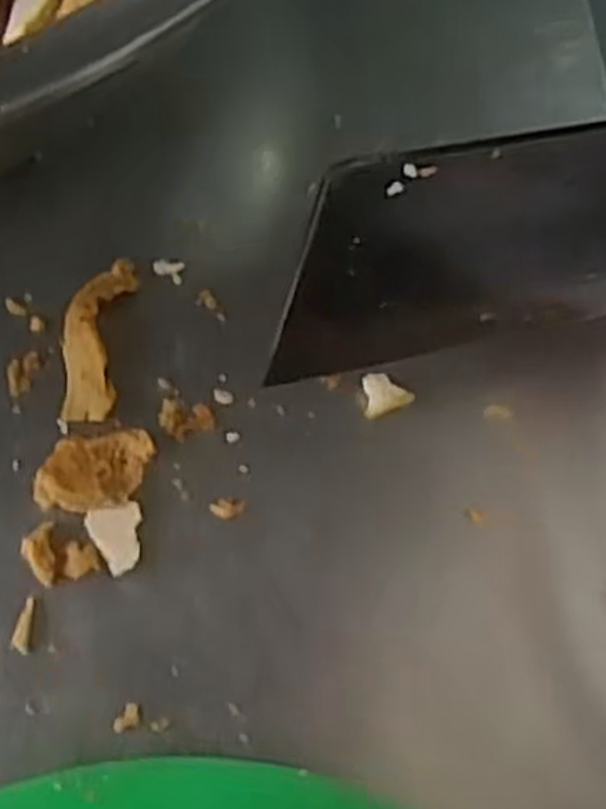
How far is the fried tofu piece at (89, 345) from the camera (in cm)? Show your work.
Edge pixels: (116, 261), (82, 422)
Physical size ≈ 7.3 cm
Size in pixels = √((116 - 82)² + (422 - 261)²) = 165 px
Focal length ≈ 1020 px
Depth = focal length × physical size / size in pixels = 1020 × 7.3 / 165 = 45.1 cm
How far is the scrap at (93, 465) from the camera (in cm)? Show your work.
Edge pixels: (34, 477), (151, 460)
Physical size ≈ 5.0 cm
Size in pixels = √((151 - 34)² + (477 - 460)²) = 118 px
Depth = focal length × physical size / size in pixels = 1020 × 5.0 / 118 = 43.2 cm
